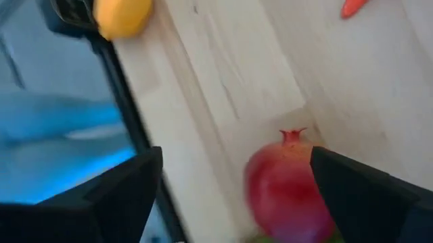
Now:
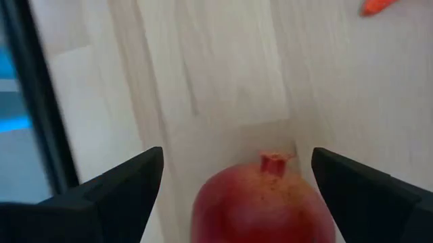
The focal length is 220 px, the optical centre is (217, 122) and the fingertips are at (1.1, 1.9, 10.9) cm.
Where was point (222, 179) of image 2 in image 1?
[259, 153]
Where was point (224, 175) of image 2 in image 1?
[260, 150]
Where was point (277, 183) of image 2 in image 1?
[294, 147]
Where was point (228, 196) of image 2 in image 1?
[262, 162]
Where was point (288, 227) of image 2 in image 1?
[304, 170]
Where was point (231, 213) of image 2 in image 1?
[265, 171]
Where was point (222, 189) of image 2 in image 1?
[259, 159]
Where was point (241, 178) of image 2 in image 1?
[271, 148]
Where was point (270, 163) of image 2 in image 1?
[287, 134]
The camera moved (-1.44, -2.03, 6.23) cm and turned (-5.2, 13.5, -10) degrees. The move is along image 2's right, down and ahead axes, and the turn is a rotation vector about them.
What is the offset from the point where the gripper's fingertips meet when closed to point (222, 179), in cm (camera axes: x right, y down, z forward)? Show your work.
Same point in image 1: (259, 153)
Lens distortion: small
Without the rotation = (259, 153) rotated by (5.2, -13.5, 10) degrees = (203, 135)
Shift in y = 135 − 179 = -44 px
Pixels from centre = 135 − 122 = 13 px
Depth = (focal length × move down − pixels from centre × move ahead) / shift = (220 × (-2.03) − 13 × 6.23) / (-44) = (-446.6 − 80.99) / (-44) = -527.59 / (-44) = 12.0 cm
Right of the camera = (x − centre x) × depth / focal length = (222 − 217) × 12.0 / 220 = 0.3 cm
Down from the camera = (y − centre y) × depth / focal length = (179 − 122) × 12.0 / 220 = 3.1 cm
Offset = (right, down, depth) − fingertips = (0.3, 3.1, 12.0) − (1.1, 1.9, 10.9) = (-0.8, 1.2, 1.1) cm
If I closed now, would that point be between the fingertips? maybe
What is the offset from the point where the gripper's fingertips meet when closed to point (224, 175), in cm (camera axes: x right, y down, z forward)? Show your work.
Same point in image 1: (260, 150)
Lens distortion: small
Without the rotation = (260, 150) rotated by (5.2, -13.5, 10) degrees = (204, 132)
Shift in y = 132 − 175 = -43 px
Pixels from centre = 132 − 122 = 10 px
Depth = (focal length × move down − pixels from centre × move ahead) / shift = (220 × (-2.03) − 10 × 6.23) / (-43) = (-446.6 − 62.3) / (-43) = -508.9 / (-43) = 11.8 cm
Right of the camera = (x − centre x) × depth / focal length = (224 − 217) × 11.8 / 220 = 0.4 cm
Down from the camera = (y − centre y) × depth / focal length = (175 − 122) × 11.8 / 220 = 2.8 cm
Offset = (right, down, depth) − fingertips = (0.4, 2.8, 11.8) − (1.1, 1.9, 10.9) = (-0.7, 0.9, 0.9) cm
If I closed now, would that point be between the fingertips? maybe
